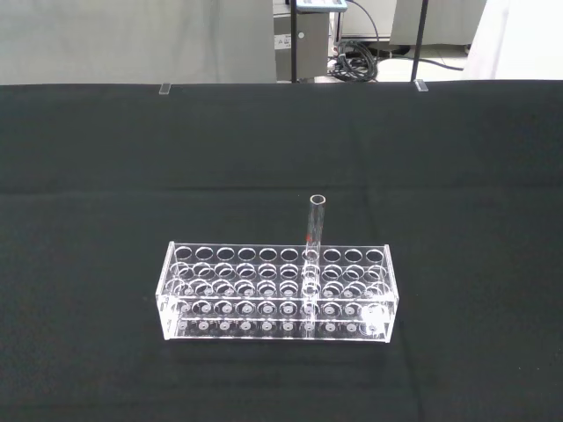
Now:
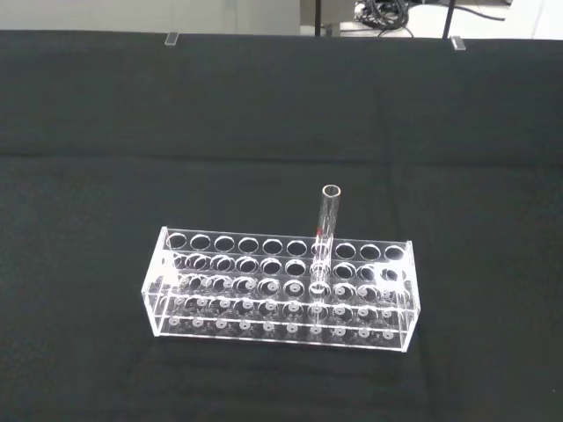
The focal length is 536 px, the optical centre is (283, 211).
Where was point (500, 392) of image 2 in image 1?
[473, 372]
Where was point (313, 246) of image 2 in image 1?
[303, 252]
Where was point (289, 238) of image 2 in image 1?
[282, 247]
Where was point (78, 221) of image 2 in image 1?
[89, 246]
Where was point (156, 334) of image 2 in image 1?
[166, 338]
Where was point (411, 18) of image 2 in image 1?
[379, 71]
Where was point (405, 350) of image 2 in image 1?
[388, 340]
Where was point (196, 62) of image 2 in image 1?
[188, 108]
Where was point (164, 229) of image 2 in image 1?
[172, 243]
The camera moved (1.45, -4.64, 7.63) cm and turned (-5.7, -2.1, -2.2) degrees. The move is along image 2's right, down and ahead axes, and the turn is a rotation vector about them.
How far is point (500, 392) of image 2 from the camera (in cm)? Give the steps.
In image 1: (473, 372)
Lens distortion: small
Corrected for the turn = (473, 372) rotated by (5.7, 2.1, 2.2) degrees = (485, 325)
Disparity in y = 325 - 392 = -67 px
Pixels from centre = 325 - 211 = 114 px
Depth = (focal length * move down - pixels from centre * move ahead) / disparity = (536 * (-4.64) - 114 * 7.63) / (-67) = (-2487.04 - 869.82) / (-67) = -3356.86 / (-67) = 50.1 cm
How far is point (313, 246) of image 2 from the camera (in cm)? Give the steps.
In image 1: (303, 252)
Lens distortion: small
Corrected for the turn = (303, 252) rotated by (5.7, 2.1, 2.2) degrees = (322, 200)
Disparity in y = 200 - 246 = -46 px
Pixels from centre = 200 - 211 = -11 px
Depth = (focal length * move down - pixels from centre * move ahead) / disparity = (536 * (-4.64) - (-11) * 7.63) / (-46) = (-2487.04 - (-83.93)) / (-46) = -2403.11 / (-46) = 52.2 cm
